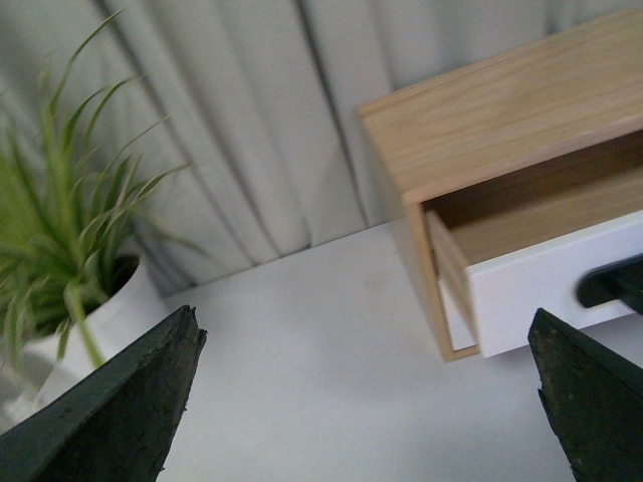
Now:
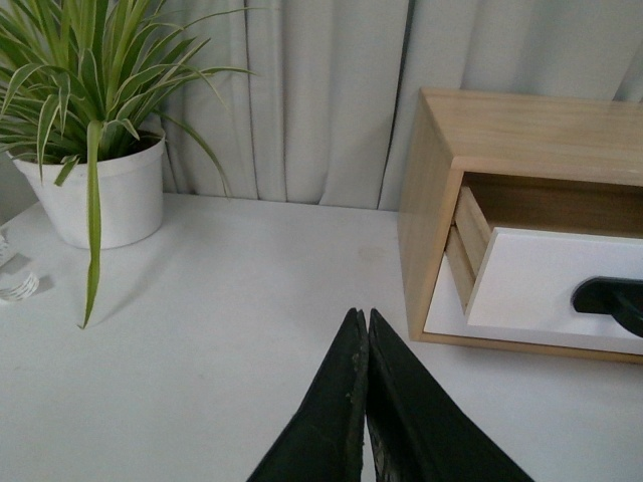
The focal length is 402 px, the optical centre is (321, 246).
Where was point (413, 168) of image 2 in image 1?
[380, 186]
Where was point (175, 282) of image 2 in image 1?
[206, 390]
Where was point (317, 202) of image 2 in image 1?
[310, 245]
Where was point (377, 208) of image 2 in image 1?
[367, 227]
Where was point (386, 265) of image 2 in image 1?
[395, 286]
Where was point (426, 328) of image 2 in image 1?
[456, 347]
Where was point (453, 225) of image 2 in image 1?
[434, 251]
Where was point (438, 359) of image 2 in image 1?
[479, 373]
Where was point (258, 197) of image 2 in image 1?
[253, 264]
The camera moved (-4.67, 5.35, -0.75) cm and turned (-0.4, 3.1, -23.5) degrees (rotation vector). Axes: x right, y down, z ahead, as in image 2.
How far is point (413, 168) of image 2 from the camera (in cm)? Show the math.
Match in image 1: (380, 186)
Lens distortion: small
With the camera's turn undone = (380, 186) rotated by (0.4, -3.1, 23.5) degrees = (378, 208)
Parallax in y = 208 - 168 = 40 px
Pixels from centre = 208 - 246 = -38 px
Depth = (focal length * move down - pixels from centre * move ahead) / parallax = (402 * 5.35 - (-38) * (-0.75)) / 40 = (2150.7 - 28.5) / 40 = 2122.2 / 40 = 53.1 cm
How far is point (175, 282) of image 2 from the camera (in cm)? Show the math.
Match in image 1: (206, 390)
Lens distortion: small
With the camera's turn undone = (206, 390) rotated by (0.4, -3.1, 23.5) degrees = (134, 327)
Parallax in y = 327 - 282 = 45 px
Pixels from centre = 327 - 246 = 81 px
Depth = (focal length * move down - pixels from centre * move ahead) / parallax = (402 * 5.35 - 81 * (-0.75)) / 45 = (2150.7 - (-60.75)) / 45 = 2211.45 / 45 = 49.1 cm
